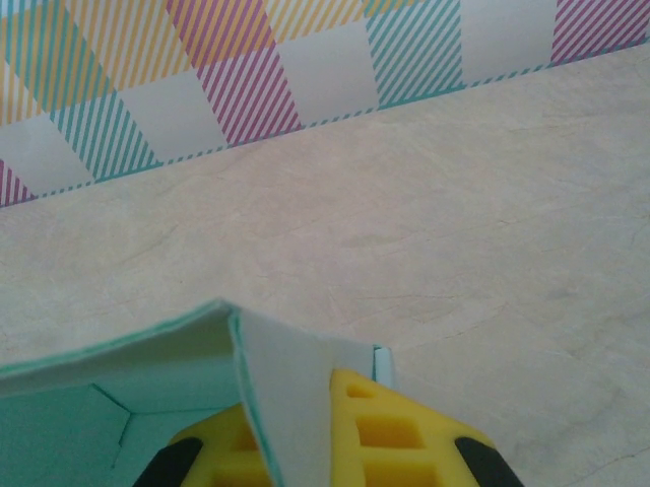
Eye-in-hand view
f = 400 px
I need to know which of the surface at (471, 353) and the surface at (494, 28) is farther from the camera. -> the surface at (494, 28)
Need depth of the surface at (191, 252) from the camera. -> around 0.312 m
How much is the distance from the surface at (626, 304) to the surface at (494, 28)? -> around 0.302 m
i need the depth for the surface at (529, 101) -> around 0.342 m
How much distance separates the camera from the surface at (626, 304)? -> around 0.193 m
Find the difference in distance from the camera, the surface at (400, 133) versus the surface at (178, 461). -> around 0.301 m
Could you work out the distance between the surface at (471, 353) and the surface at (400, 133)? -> around 0.225 m
